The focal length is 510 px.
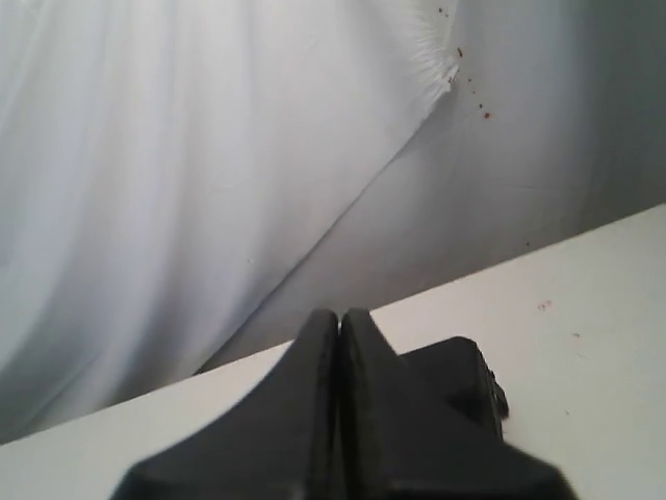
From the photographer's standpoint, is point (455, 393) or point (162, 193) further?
point (162, 193)

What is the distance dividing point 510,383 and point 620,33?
66.7 centimetres

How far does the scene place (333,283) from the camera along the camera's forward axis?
1.062 meters

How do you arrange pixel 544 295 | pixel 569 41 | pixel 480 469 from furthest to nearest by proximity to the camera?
pixel 569 41
pixel 544 295
pixel 480 469

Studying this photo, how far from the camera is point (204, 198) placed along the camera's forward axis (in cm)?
104.1

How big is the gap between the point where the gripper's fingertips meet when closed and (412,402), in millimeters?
46

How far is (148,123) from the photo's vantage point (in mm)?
1006

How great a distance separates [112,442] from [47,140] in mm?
621

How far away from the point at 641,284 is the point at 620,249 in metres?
0.084

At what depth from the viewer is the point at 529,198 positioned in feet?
3.120

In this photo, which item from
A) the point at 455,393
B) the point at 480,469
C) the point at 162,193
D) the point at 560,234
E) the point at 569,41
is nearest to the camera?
the point at 480,469

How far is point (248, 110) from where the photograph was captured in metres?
0.974

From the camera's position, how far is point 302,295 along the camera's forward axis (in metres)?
1.081

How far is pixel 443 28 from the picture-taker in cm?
88.1

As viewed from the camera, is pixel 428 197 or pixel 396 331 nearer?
pixel 396 331

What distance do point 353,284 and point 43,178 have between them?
0.679 metres

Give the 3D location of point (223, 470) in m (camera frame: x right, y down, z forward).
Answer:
(-0.011, 0.025, 0.054)

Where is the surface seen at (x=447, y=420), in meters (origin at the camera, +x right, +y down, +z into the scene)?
(0.016, 0.026, 0.071)

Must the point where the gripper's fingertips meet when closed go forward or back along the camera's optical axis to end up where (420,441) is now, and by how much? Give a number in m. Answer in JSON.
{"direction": "back", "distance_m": 0.056}

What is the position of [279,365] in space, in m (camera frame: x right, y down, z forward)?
(-0.009, 0.023, 0.087)

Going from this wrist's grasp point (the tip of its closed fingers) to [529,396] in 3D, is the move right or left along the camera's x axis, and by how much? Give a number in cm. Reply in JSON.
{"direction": "right", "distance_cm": 17.0}

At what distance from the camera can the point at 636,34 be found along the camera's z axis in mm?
844

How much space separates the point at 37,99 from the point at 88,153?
0.447 feet

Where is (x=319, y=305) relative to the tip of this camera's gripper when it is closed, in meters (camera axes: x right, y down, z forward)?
(-0.027, 0.127, 0.963)

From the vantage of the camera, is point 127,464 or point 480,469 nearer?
point 480,469

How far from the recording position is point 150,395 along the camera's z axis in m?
0.854

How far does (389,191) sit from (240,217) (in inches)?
12.04
